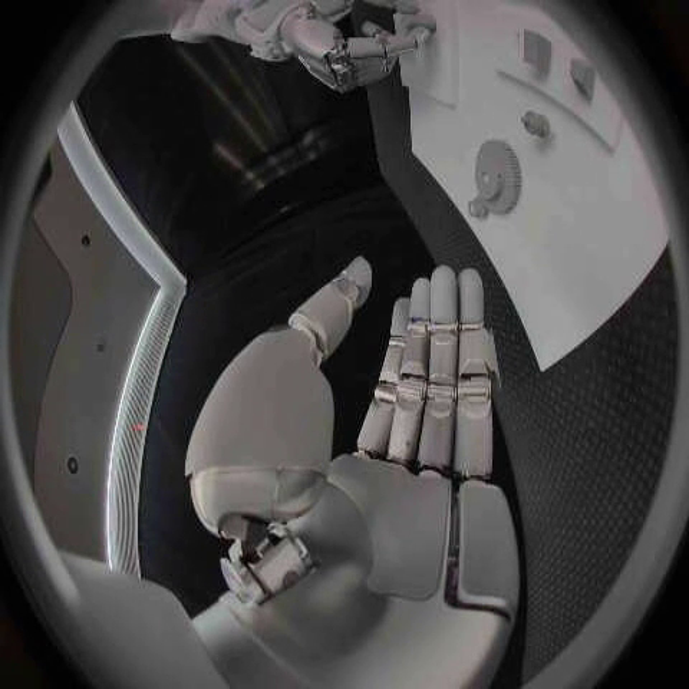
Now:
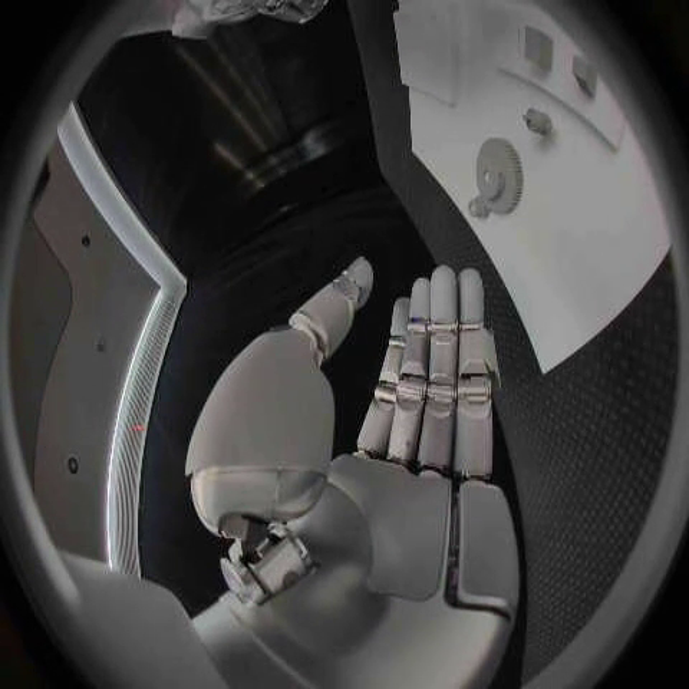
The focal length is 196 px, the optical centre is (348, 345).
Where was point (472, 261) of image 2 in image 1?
[472, 261]
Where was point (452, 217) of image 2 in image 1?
[452, 217]
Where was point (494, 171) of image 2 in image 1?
[493, 172]
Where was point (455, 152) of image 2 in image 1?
[455, 154]
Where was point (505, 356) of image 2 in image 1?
[505, 355]
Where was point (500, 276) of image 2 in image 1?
[499, 275]
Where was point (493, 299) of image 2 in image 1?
[492, 298]
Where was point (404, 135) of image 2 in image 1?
[404, 136]
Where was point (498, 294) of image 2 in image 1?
[497, 294]
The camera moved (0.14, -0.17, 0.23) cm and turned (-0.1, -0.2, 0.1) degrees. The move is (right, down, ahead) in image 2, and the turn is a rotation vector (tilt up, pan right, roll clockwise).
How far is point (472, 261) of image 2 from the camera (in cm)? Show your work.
In image 1: (472, 261)
Lens distortion: too large to triangulate
Depth ≈ 23.4 cm
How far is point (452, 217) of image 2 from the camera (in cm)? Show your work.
In image 1: (452, 217)
Lens distortion: too large to triangulate
Depth ≈ 24.6 cm
